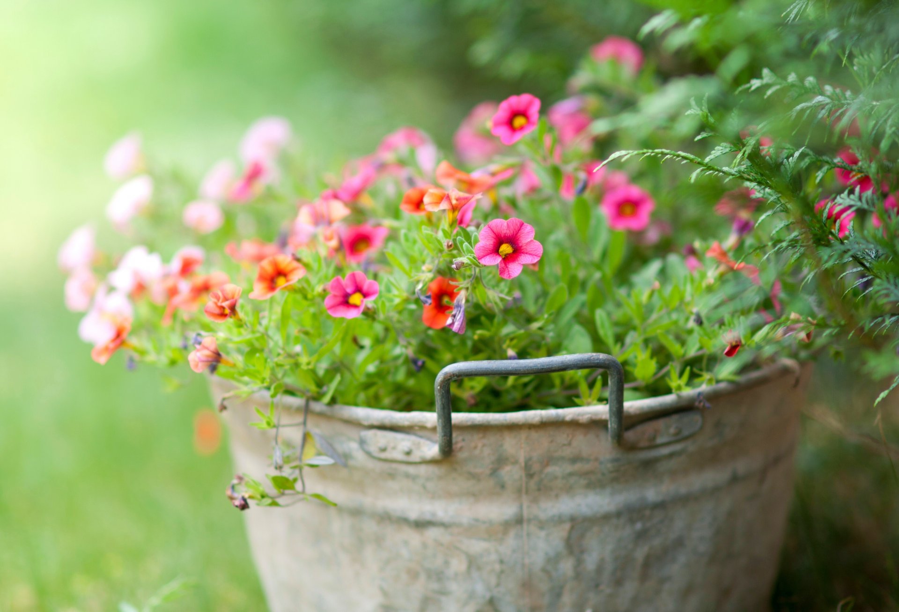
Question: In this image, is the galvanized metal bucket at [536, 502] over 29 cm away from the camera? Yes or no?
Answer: yes

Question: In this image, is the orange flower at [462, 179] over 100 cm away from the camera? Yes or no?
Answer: no

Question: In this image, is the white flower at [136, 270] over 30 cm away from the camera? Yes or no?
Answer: yes

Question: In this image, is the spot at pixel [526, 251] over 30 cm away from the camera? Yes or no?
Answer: yes

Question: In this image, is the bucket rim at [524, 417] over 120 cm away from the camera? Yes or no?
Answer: no

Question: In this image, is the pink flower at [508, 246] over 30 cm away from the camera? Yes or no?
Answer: yes

